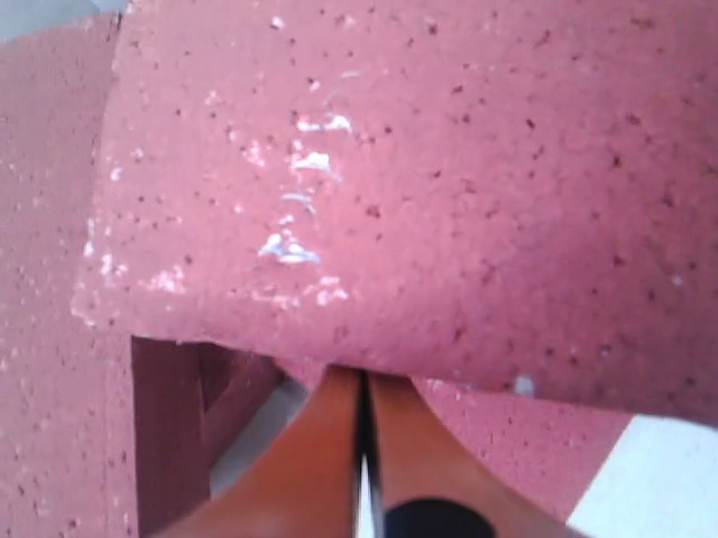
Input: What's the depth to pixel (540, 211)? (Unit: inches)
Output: Approximately 3.4 inches.
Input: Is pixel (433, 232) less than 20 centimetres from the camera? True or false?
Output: true
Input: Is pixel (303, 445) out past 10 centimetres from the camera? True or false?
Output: false
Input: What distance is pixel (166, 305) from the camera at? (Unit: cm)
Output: Pixel (166, 305) sits about 10.0 centimetres away.
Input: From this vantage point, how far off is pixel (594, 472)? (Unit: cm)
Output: 19.0 centimetres from the camera.
